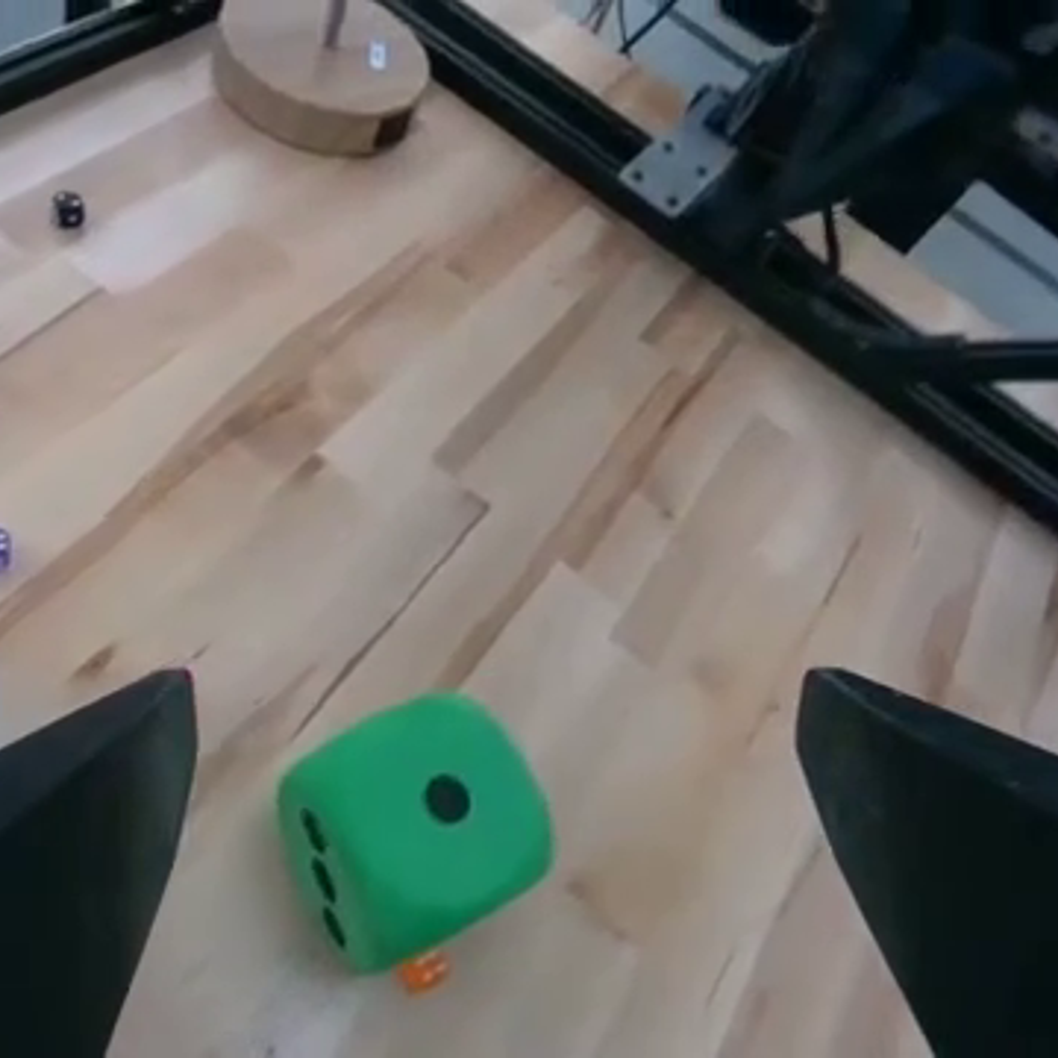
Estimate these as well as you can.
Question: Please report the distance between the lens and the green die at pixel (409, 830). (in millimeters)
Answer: 323mm

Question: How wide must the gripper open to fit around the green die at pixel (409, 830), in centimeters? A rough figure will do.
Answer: 10cm

